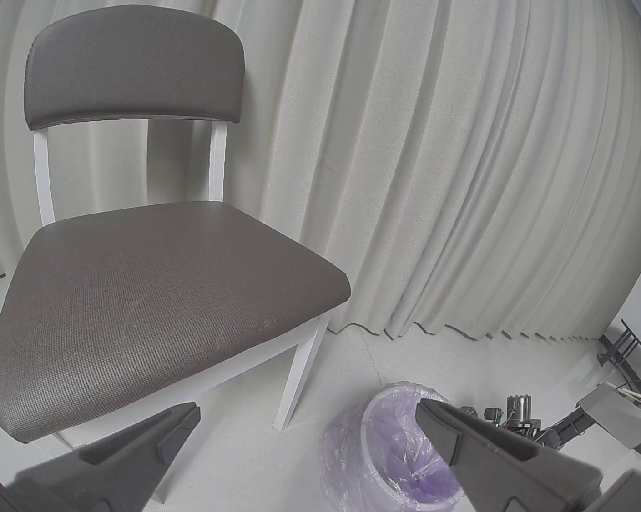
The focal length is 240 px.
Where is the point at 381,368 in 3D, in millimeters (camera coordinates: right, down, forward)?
(213, 371, 720)

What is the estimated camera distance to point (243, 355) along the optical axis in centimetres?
18.8

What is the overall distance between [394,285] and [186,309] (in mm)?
687

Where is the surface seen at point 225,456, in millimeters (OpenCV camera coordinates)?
(-195, 418, 357)

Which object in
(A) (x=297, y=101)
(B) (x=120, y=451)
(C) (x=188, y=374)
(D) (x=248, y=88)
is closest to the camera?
(B) (x=120, y=451)

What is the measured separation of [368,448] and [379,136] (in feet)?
2.209

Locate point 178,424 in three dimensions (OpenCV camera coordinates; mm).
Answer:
(-51, 60, 61)

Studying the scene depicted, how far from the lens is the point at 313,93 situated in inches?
19.90

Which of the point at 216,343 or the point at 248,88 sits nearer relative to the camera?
the point at 216,343

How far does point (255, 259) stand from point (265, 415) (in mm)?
435

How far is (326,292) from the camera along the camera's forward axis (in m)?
0.250

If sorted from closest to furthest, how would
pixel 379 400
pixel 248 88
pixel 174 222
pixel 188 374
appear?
1. pixel 188 374
2. pixel 174 222
3. pixel 379 400
4. pixel 248 88

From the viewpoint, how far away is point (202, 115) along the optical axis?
388 millimetres

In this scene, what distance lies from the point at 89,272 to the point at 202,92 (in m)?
0.374

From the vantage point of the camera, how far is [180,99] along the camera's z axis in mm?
340

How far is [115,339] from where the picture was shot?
119 millimetres

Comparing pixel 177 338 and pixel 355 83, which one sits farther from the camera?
pixel 355 83

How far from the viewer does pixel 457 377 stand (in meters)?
0.750

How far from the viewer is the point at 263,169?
24.48 inches

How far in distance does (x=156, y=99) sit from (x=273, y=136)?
1.077ft

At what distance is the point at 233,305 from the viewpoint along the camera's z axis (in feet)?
0.610

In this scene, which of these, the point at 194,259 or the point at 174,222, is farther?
the point at 174,222

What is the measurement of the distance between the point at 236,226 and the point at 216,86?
0.946ft
